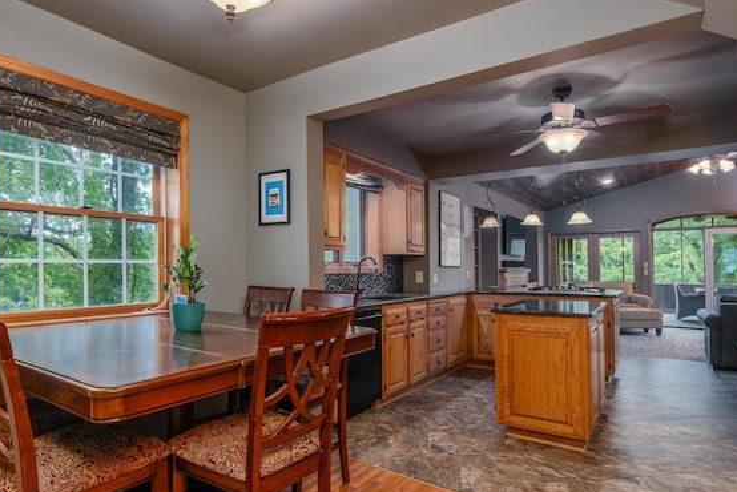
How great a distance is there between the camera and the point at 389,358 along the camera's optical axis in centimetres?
366

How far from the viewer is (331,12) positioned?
2.49 meters

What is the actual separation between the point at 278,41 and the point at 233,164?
1041 millimetres

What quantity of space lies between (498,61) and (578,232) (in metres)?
9.60

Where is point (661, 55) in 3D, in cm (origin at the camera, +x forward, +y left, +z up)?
(305, -195, 127)

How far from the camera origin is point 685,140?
4216mm

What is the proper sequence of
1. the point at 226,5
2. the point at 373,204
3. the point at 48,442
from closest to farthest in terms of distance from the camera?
the point at 48,442, the point at 226,5, the point at 373,204

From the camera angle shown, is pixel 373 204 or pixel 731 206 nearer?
pixel 373 204

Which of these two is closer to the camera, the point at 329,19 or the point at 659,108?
the point at 329,19

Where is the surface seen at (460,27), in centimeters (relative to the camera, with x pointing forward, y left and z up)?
(263, -54, 128)

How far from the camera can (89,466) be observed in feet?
4.25

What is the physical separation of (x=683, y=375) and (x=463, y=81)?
13.8ft

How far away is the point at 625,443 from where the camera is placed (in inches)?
115

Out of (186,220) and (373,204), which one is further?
(373,204)

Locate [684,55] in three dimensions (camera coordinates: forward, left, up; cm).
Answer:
(306, -210, 127)

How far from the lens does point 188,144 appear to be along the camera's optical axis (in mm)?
3092

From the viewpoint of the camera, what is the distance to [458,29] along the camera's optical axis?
2.64m

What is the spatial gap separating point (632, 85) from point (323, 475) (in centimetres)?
363

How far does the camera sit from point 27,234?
2.36 meters

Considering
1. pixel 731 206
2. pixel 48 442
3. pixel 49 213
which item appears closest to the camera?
pixel 48 442

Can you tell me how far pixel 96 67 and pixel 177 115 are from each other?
1.80 feet

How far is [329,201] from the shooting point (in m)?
3.69

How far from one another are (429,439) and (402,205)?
2.60 m
